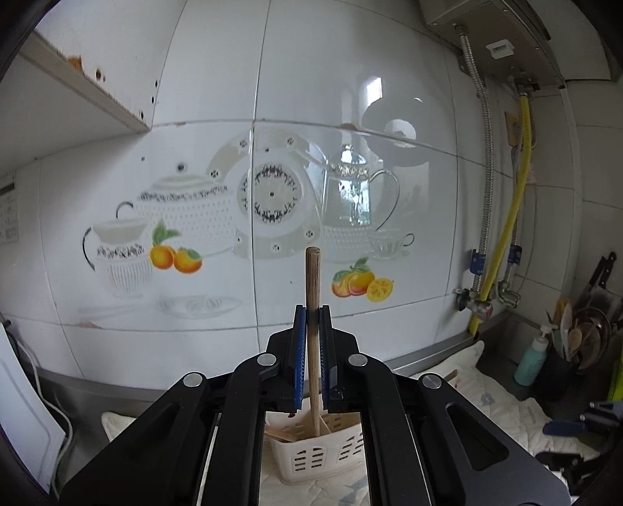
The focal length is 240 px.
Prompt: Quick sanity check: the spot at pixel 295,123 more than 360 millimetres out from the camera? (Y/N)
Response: N

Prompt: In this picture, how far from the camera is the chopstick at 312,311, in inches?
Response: 4.7 inches

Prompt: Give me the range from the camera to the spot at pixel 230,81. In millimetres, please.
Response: 217 millimetres

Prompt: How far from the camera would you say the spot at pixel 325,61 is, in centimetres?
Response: 24.3 centimetres

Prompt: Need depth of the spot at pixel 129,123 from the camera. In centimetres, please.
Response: 16.0 centimetres

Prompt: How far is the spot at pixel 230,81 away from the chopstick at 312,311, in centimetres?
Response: 26.7 centimetres

